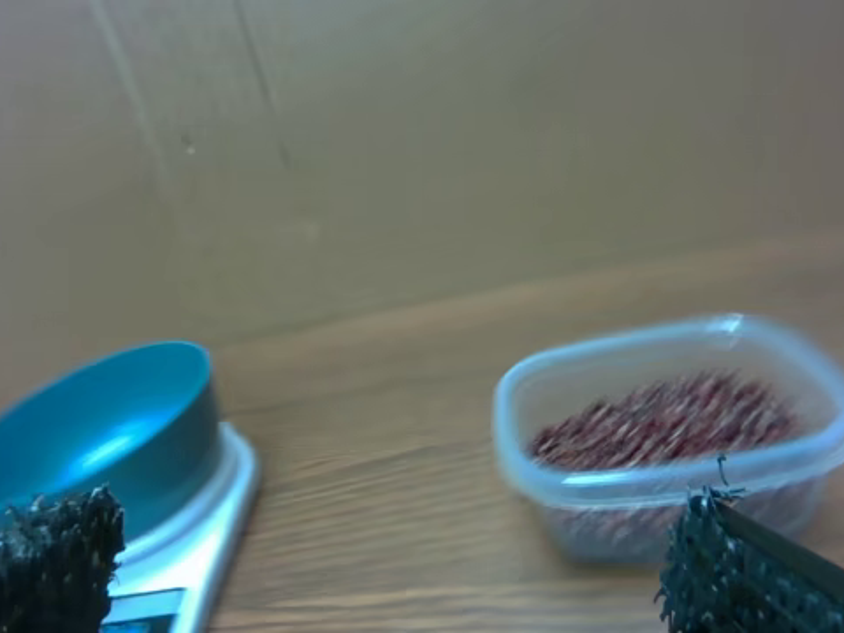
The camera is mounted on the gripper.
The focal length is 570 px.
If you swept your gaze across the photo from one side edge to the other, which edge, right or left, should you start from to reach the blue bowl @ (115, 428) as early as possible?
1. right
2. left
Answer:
2.
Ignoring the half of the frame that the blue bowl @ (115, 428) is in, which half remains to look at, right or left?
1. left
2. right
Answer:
2.
